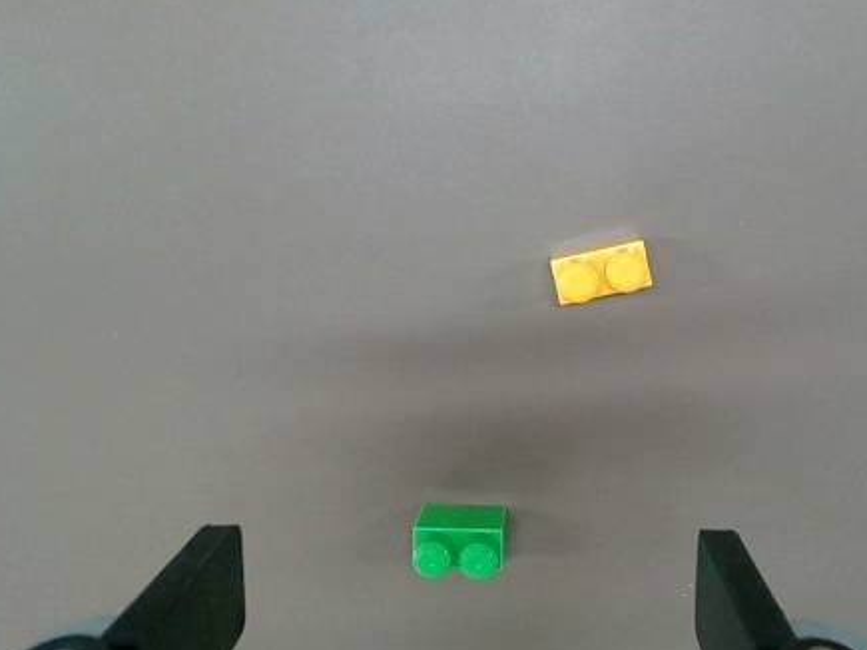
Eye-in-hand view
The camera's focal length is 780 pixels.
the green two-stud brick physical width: 0.045 m
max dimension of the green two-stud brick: 0.063 m
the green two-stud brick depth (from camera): 0.529 m
